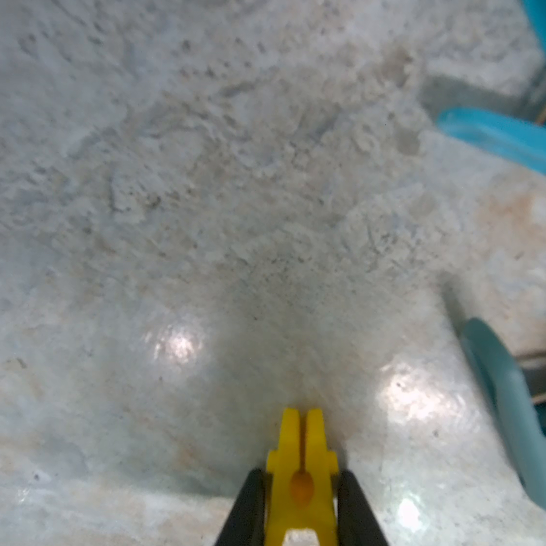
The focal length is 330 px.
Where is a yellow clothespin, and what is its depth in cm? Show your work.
Pixel: (300, 464)
Edge pixels: (269, 494), (333, 494)
Span in the image = 333 − 269 = 64 px
Real span ≈ 1.5 cm
Distance from the camera = focal length × real span / span in the image = 330 × 1.5 / 64 = 7.7 cm
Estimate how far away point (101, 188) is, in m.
0.071
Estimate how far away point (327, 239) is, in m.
0.075
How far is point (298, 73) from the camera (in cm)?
6.5
